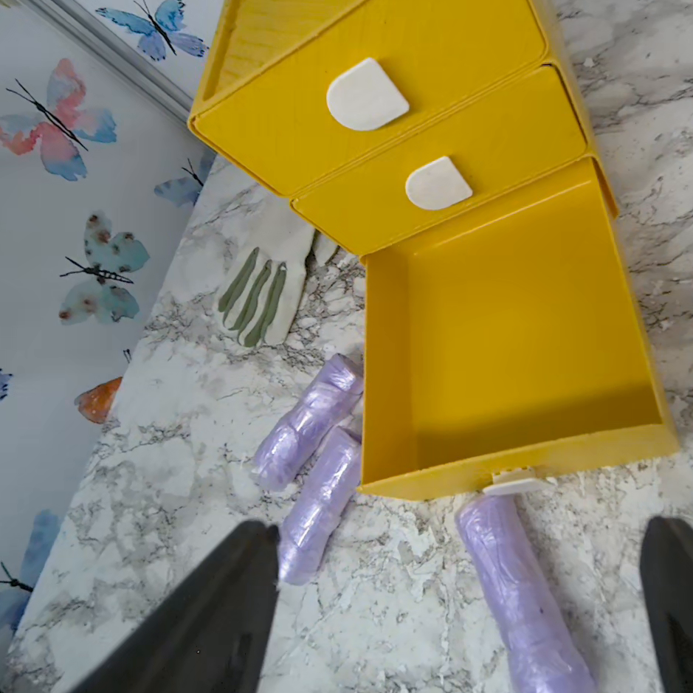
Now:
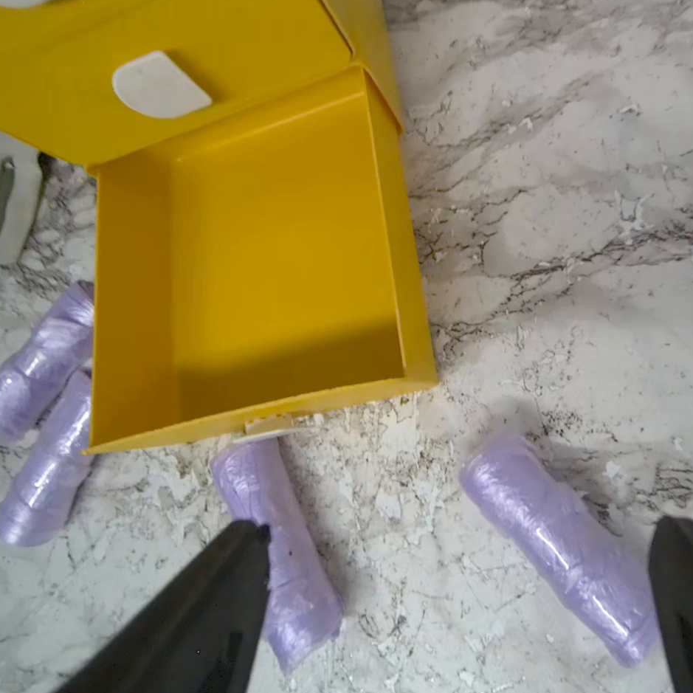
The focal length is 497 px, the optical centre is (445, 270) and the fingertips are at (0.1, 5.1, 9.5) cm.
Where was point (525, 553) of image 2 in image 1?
out of view
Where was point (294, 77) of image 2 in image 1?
[536, 169]
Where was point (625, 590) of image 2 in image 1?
out of view
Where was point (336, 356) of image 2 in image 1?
[575, 415]
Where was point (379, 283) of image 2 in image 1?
[620, 344]
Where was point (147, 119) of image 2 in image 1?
[421, 211]
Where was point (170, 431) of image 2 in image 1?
[424, 474]
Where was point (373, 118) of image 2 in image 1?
[602, 199]
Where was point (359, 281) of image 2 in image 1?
[595, 345]
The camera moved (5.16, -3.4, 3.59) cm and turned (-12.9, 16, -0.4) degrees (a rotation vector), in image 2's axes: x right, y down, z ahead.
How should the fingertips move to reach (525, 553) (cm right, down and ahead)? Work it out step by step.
Match in image 1: out of view, so can't triangulate
Estimated depth ~ 23.0 cm
Right of the camera ~ 3.7 cm
Down from the camera ~ 12.3 cm
From the fingertips = (right, down, depth) - fingertips = (3.7, 12.3, 23.0) - (0.1, 5.1, 9.5) = (3.6, 7.2, 13.5) cm
Would closing now pinch that exact spot? no
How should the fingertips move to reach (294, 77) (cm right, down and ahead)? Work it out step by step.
Match in image 1: (536, 169)
Lens distortion: small
Without the rotation = (536, 169) rotated by (12.9, -16, 0.4) degrees = (398, 46)
Shift in x = 398 - 294 = 104 px
Pixels from centre = 398 - 445 = -47 px
Depth = (focal length * move right - pixels from centre * move ahead) / shift = (497 * 5.16 - (-47) * 3.59) / 104 = (2564.52 - (-168.73)) / 104 = 2733.25 / 104 = 26.3 cm
Right of the camera ~ -8.0 cm
Down from the camera ~ -9.5 cm
From the fingertips = (right, down, depth) - fingertips = (-8.0, -9.5, 26.3) - (0.1, 5.1, 9.5) = (-8.1, -14.6, 16.8) cm
Would closing now pinch that exact spot? no
